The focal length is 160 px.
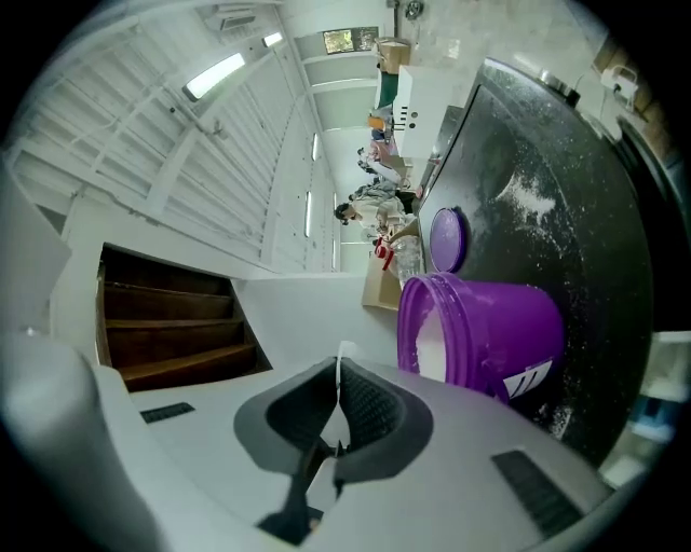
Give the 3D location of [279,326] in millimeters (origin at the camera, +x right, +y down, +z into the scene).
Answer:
(-595, 442, 1475)

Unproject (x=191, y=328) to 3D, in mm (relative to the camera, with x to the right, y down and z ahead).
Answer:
(-1035, 335, 868)

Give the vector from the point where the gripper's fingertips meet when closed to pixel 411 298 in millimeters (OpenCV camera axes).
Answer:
(105, -28, 109)

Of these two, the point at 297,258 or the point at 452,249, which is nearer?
the point at 452,249

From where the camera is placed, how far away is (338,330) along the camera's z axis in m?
1.419

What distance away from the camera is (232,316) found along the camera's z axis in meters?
1.452

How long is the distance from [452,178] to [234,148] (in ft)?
8.180

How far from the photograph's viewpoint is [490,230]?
20.6 cm

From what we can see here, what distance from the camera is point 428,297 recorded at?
0.201 meters

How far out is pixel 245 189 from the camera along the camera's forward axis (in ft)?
6.110

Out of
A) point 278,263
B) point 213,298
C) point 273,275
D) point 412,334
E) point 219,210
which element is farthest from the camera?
point 278,263

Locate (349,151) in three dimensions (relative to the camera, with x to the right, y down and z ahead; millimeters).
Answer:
(267, -4358, 4684)

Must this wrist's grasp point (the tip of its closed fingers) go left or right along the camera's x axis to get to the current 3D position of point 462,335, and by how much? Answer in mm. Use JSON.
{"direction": "right", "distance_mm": 90}

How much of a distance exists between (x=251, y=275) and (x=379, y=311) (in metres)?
1.458

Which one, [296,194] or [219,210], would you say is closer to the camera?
[219,210]

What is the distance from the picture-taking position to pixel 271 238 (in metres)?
2.334

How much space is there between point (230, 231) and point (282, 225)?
1.300 m

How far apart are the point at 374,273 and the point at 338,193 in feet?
17.660

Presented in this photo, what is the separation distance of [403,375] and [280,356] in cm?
159.3

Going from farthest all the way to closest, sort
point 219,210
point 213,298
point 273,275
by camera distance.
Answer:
1. point 273,275
2. point 219,210
3. point 213,298

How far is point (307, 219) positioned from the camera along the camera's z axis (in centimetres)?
347.2

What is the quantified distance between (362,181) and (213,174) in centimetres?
510.2

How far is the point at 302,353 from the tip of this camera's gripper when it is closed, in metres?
1.465

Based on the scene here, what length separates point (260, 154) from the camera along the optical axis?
2070 mm

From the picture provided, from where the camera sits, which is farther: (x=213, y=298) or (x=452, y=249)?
(x=213, y=298)

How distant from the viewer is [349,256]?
561.9 cm

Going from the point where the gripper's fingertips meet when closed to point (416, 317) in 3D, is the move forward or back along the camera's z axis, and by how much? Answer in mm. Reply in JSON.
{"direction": "forward", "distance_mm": 118}
